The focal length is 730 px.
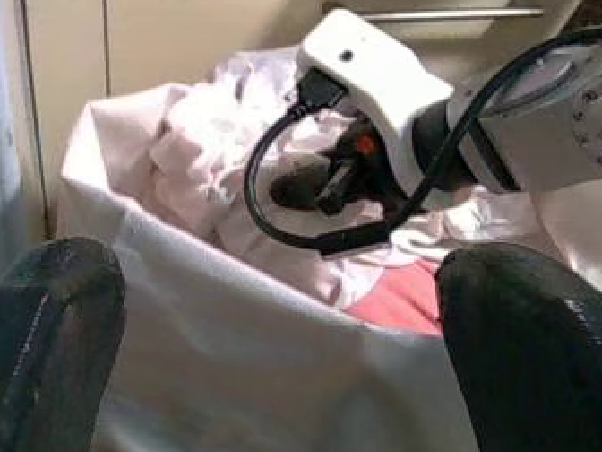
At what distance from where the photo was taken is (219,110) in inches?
18.92

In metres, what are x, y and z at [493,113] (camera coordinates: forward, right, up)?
(0.323, 0.082, 0.048)

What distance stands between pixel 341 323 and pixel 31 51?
404 mm

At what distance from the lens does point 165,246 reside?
28.5 cm

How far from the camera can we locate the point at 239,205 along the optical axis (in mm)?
452

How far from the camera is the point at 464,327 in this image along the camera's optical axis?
10.1 centimetres

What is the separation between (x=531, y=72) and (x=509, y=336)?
0.258m

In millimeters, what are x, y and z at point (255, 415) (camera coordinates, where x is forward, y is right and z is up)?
(290, -19, -76)

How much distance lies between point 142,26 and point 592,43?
37.0cm

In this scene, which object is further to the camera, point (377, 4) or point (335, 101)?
point (377, 4)

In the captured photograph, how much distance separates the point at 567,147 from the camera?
30.6cm

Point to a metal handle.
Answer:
[439, 13]

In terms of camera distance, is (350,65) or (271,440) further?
(350,65)

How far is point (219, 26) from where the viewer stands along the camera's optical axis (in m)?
0.594

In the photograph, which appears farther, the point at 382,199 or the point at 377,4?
the point at 377,4

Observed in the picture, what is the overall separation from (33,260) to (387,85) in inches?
11.20

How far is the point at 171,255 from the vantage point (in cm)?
28.4

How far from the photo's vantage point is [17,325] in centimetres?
6.9
